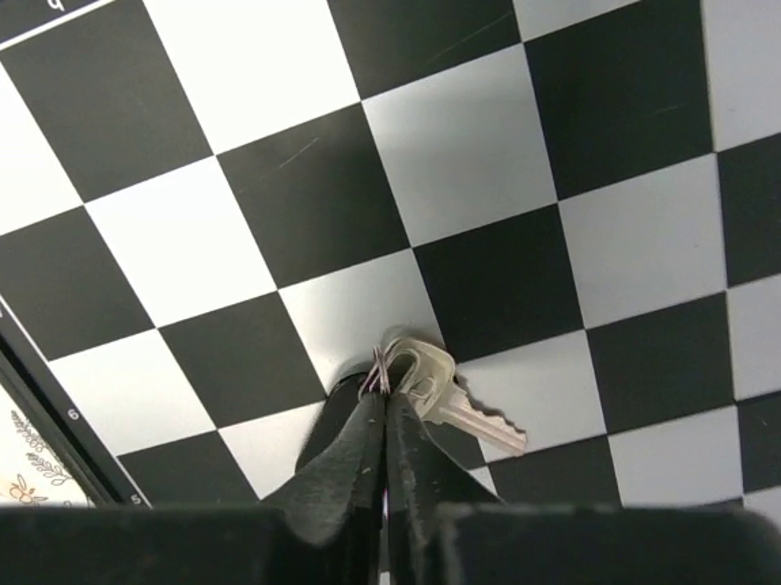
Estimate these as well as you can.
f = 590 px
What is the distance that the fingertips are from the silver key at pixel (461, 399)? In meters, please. 0.024 m
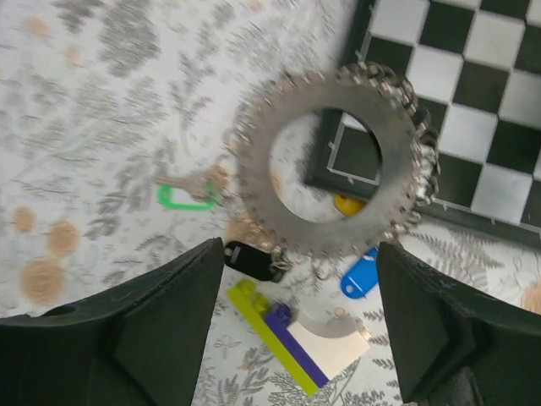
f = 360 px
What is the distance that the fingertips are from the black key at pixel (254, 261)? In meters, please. 0.147 m
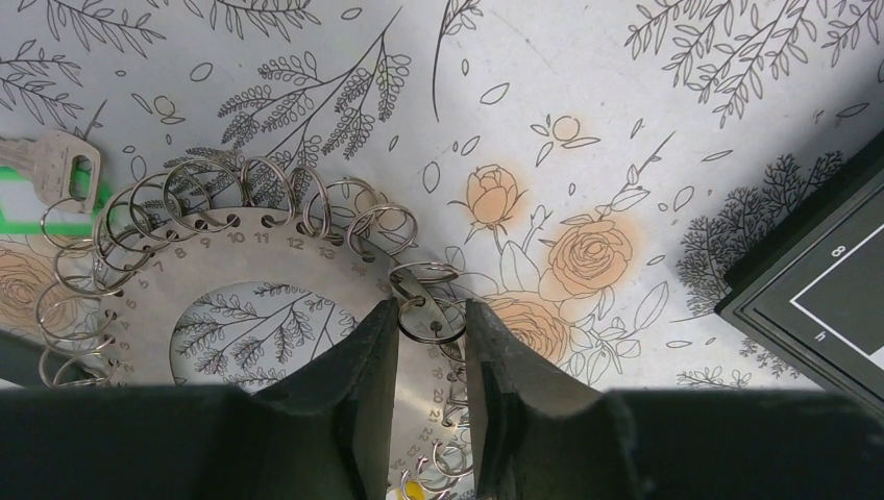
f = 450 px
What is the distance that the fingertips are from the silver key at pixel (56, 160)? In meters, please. 0.130 m
